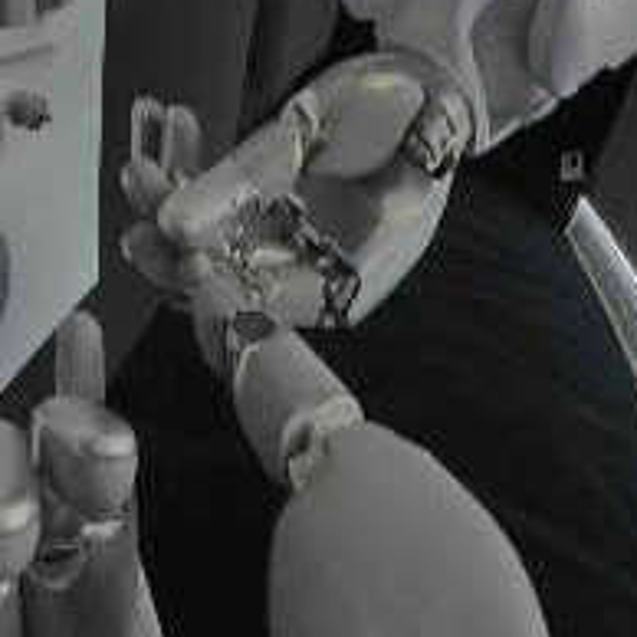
Point 21,119 — depth? In metres, please.
About 0.172 metres
Is point 487,320 or point 159,60 the nearer one?
Point 159,60
Work out how far point 536,431 is from the camera's viewpoint. In metres, please.
About 1.277 metres
